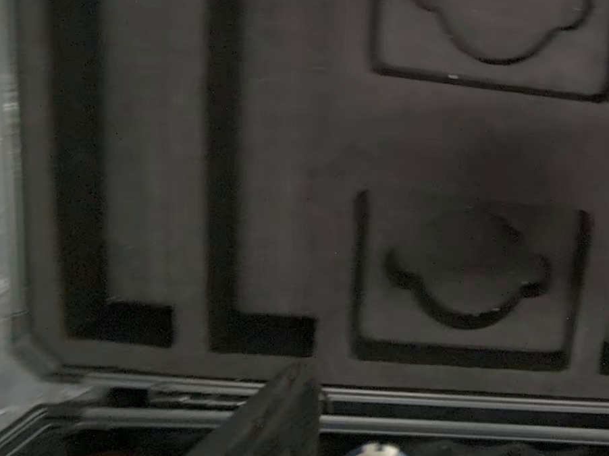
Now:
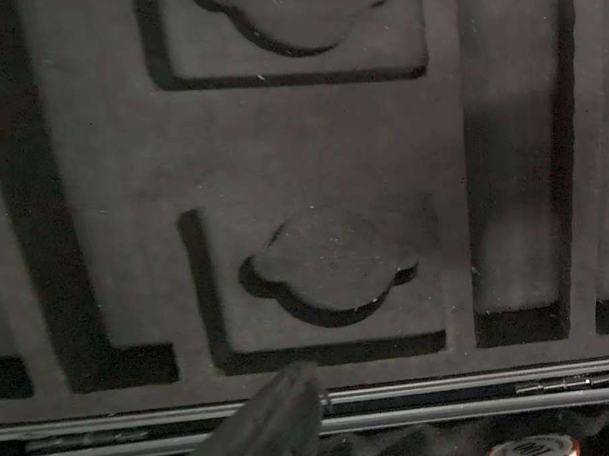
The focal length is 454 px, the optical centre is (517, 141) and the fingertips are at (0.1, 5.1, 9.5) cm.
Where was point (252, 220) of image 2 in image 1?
[413, 210]
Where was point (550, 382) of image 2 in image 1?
out of view
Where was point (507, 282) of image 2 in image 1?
out of view
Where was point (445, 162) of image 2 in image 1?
out of view
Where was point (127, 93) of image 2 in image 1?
[343, 70]
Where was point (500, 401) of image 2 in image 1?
[604, 431]
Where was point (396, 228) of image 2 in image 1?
[539, 241]
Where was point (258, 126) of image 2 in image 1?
[449, 122]
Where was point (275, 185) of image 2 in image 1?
[444, 179]
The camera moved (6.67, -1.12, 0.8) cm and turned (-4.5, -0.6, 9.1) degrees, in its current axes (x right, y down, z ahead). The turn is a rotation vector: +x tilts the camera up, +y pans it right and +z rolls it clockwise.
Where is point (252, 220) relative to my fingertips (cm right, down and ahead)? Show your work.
Same point in image 1: (413, 210)
Lens distortion: small
Corrected for the turn = (413, 210) rotated by (4.5, 0.6, -9.1) degrees = (428, 189)
Shift in x = 428 - 252 = 176 px
Pixels from centre = 428 - 517 = -89 px
Depth = (focal length * move right - pixels from centre * move ahead) / shift = (454 * 6.67 - (-89) * 0.8) / 176 = (3028.18 - (-71.2)) / 176 = 3099.38 / 176 = 17.6 cm
Right of the camera ~ -10.3 cm
Down from the camera ~ 2.9 cm
Offset = (right, down, depth) - fingertips = (-10.3, 2.9, 17.6) - (0.1, 5.1, 9.5) = (-10.4, -2.2, 8.1) cm
Would closing now pinch that exact spot? no
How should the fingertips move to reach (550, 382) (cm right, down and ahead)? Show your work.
Same point in image 1: out of view, so can't triangulate
Depth ~ 20.0 cm
Right of the camera ~ 1.5 cm
Down from the camera ~ 9.9 cm
Offset = (right, down, depth) - fingertips = (1.5, 9.9, 20.0) - (0.1, 5.1, 9.5) = (1.4, 4.8, 10.5) cm
Would closing now pinch that exact spot? no
